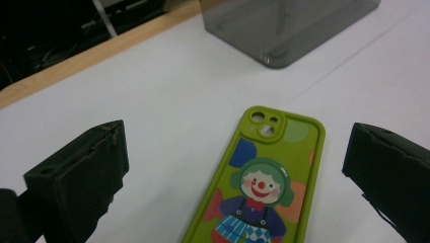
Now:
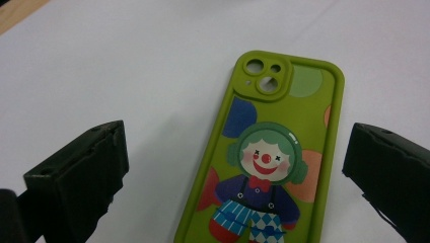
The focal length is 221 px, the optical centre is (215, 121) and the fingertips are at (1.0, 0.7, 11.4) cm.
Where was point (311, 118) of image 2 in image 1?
[299, 158]
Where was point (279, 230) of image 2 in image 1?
out of view
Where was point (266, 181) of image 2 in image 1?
[260, 202]
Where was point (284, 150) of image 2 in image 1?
[276, 180]
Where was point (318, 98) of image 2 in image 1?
[305, 144]
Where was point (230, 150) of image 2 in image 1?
[234, 176]
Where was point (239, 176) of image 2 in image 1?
[239, 197]
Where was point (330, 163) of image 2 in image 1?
[311, 193]
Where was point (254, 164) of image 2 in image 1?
[251, 189]
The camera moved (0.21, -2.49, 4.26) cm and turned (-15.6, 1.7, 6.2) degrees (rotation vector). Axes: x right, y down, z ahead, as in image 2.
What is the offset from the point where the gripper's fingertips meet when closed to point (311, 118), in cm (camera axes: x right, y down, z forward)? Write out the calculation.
In image 1: (299, 158)
Lens distortion: small
Without the rotation = (299, 158) rotated by (15.6, -1.7, -6.2) degrees = (292, 89)
Shift in y = 89 - 118 = -29 px
Pixels from centre = 89 - 121 = -32 px
Depth = (focal length × move down - pixels from centre × move ahead) / shift = (221 × (-2.49) - (-32) × 4.26) / (-29) = (-550.29 - (-136.32)) / (-29) = -413.97 / (-29) = 14.3 cm
Right of the camera = (x - centre x) × depth / focal length = (311 - 215) × 14.3 / 221 = 6.2 cm
Down from the camera = (y - centre y) × depth / focal length = (118 - 121) × 14.3 / 221 = -0.2 cm
Offset = (right, down, depth) - fingertips = (6.2, -0.2, 14.3) - (1.0, 0.7, 11.4) = (5.2, -0.9, 2.9) cm
Would the fingertips close on that exact spot? no
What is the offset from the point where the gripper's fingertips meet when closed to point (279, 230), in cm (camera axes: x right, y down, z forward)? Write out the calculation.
In image 1: out of view, so can't triangulate
Depth by eye ≈ 11.9 cm
Right of the camera = (x - centre x) × depth / focal length = (279 - 215) × 11.9 / 221 = 3.4 cm
Down from the camera = (y - centre y) × depth / focal length = (230 - 121) × 11.9 / 221 = 5.9 cm
Offset = (right, down, depth) - fingertips = (3.4, 5.9, 11.9) - (1.0, 0.7, 11.4) = (2.4, 5.2, 0.5) cm
Would the fingertips close on that exact spot? no
